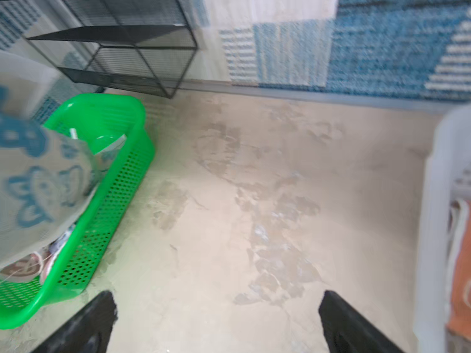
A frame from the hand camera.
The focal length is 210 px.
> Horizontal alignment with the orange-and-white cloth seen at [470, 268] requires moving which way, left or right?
right
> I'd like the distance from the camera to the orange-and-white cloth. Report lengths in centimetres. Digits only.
21.2
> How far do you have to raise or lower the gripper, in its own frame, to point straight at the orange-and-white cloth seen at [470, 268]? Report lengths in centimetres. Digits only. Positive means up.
-7.8
